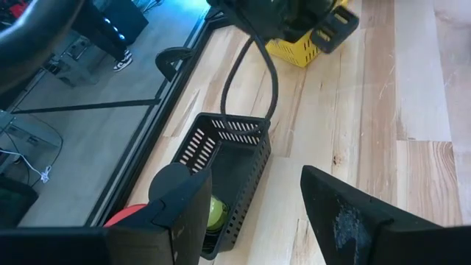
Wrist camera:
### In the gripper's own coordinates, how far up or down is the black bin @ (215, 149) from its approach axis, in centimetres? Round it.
Move 8cm down.

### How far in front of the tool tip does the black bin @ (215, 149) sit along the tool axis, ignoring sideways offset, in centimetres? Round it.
22cm more.

